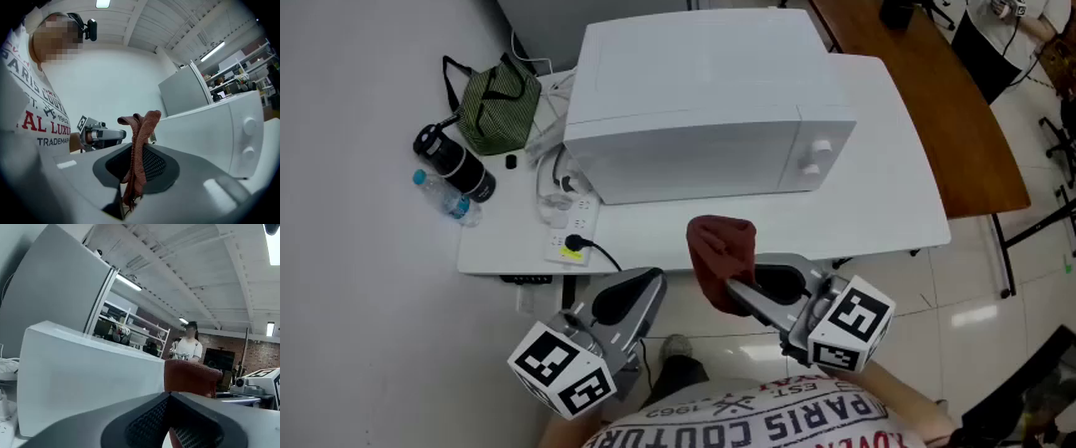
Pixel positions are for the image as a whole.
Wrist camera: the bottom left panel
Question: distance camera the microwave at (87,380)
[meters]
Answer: 0.270 m

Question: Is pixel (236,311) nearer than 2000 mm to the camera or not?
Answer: no

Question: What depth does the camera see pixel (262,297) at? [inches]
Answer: 72.9 in

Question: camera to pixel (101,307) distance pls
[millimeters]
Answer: 819 mm

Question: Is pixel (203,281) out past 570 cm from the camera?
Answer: no

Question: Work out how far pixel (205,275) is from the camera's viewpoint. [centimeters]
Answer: 225.4 cm

